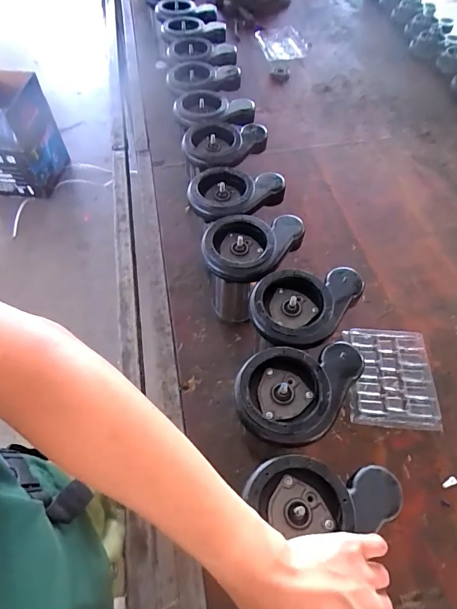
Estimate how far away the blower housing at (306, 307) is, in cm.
54.5
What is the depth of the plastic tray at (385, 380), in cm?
65.9
